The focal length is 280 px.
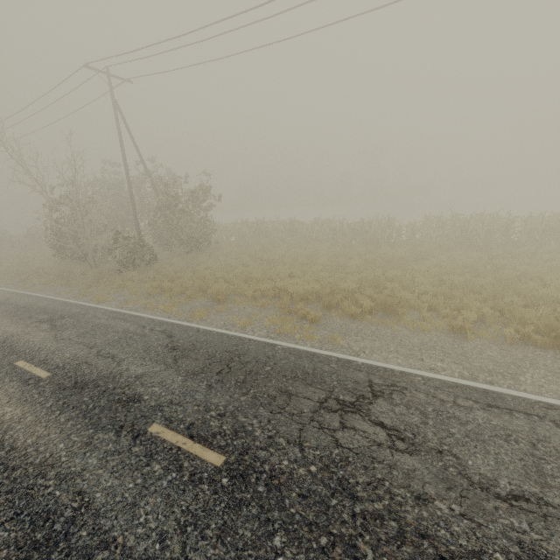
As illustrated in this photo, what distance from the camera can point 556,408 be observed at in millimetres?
4996

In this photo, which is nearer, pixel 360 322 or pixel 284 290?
pixel 360 322

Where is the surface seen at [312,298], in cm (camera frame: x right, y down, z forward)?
(126, 72, 1072)

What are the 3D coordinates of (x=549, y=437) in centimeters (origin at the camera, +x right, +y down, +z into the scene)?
(427, 249, 444)

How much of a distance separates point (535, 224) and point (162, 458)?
19.6 meters

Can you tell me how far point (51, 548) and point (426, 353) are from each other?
25.4 ft

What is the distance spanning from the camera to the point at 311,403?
18.2ft

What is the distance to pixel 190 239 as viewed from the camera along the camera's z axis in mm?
20188

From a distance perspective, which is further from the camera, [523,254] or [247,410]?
[523,254]

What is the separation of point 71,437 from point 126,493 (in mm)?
2006

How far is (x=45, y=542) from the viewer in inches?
146

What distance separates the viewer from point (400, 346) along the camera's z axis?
7.53 meters

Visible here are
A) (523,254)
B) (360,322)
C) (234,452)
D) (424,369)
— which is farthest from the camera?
(523,254)

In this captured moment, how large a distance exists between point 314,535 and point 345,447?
1331 mm

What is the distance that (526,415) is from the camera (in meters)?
4.89

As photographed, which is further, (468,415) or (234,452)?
(468,415)

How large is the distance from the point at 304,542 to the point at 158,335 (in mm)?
7095

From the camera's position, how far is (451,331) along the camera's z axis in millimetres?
7977

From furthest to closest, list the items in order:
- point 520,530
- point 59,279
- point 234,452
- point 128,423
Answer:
point 59,279, point 128,423, point 234,452, point 520,530

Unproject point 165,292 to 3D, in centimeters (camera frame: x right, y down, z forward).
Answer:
(-543, 60, 1332)

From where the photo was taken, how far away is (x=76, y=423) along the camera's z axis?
5.61 meters
